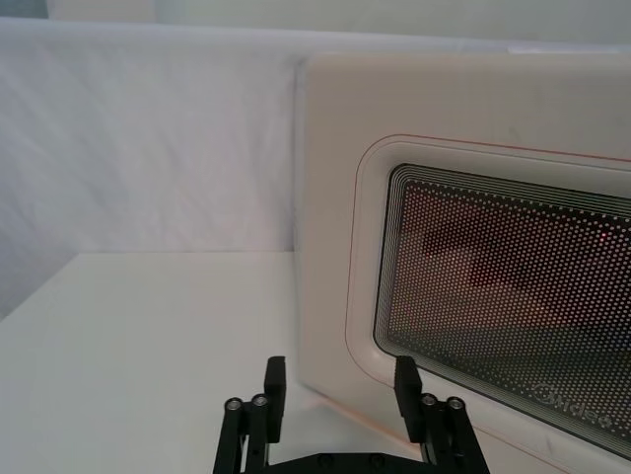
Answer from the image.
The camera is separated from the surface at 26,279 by 21.8 in.
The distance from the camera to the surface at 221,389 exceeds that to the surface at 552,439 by 4.4 in.
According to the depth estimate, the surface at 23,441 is 10.3 in from the camera.
